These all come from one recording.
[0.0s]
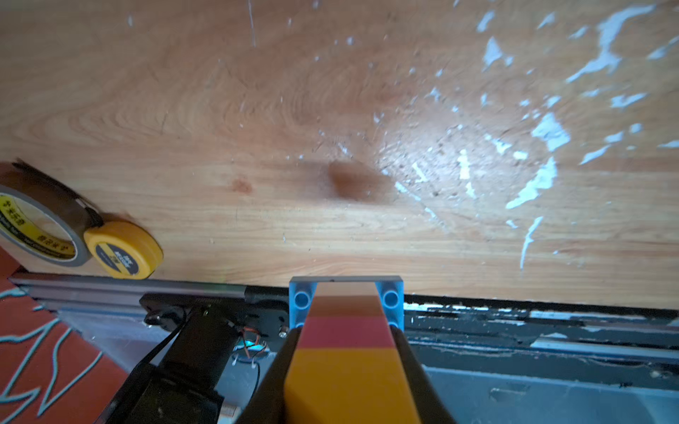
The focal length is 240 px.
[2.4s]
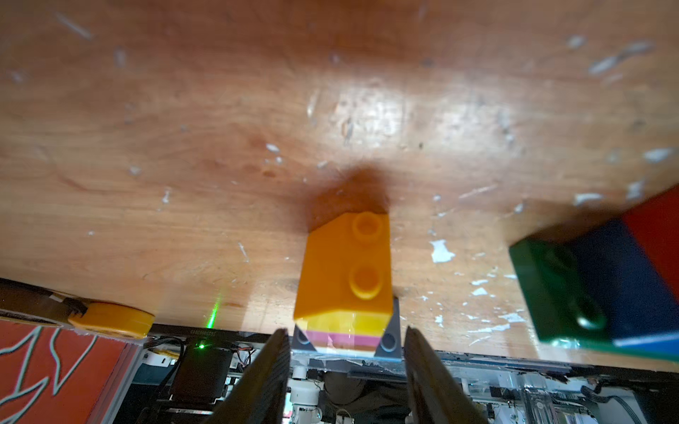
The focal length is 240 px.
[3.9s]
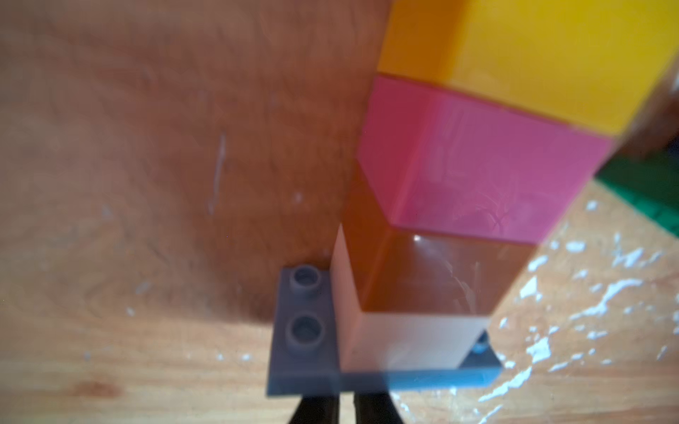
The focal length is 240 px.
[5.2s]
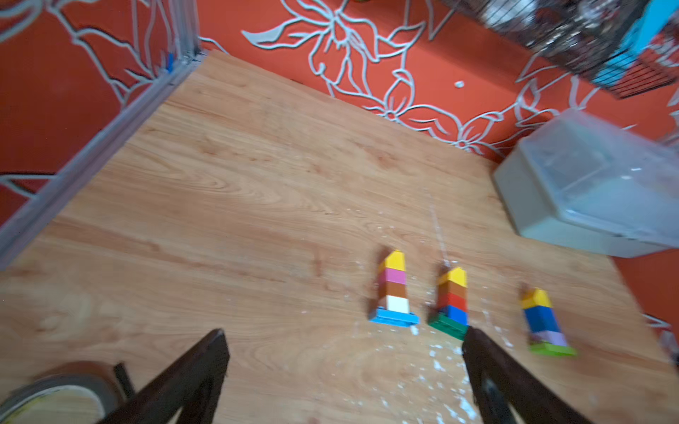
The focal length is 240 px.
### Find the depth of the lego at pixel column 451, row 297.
36.3 centimeters

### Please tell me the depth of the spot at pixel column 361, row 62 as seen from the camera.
55.0 centimeters

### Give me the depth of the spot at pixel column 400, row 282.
35.3 centimeters

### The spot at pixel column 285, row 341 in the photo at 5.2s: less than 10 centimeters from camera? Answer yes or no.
No

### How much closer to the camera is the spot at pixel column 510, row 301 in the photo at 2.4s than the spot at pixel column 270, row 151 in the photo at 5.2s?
29.9 centimeters

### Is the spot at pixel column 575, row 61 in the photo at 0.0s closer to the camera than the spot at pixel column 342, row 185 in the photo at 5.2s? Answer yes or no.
Yes

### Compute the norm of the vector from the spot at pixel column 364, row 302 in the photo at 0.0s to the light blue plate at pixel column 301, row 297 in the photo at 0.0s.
3.9 centimeters

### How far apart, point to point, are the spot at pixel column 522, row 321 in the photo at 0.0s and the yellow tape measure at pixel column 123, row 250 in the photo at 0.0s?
38.8 centimeters

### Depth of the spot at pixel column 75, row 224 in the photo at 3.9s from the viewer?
6.3 centimeters

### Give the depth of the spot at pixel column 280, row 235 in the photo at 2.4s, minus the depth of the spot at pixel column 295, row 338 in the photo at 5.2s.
-19.2 centimeters

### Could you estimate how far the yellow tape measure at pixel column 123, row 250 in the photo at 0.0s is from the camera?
22.1 centimeters

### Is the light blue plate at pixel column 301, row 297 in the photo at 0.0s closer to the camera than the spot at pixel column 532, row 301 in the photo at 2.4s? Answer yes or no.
No

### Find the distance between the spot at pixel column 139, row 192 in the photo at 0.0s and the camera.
20.8 centimeters

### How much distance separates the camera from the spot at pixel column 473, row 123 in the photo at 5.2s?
64.1 centimeters

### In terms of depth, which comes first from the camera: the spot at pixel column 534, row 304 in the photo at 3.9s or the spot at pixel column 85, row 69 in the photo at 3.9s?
The spot at pixel column 85, row 69 in the photo at 3.9s

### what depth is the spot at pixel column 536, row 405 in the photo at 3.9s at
17.3 centimeters

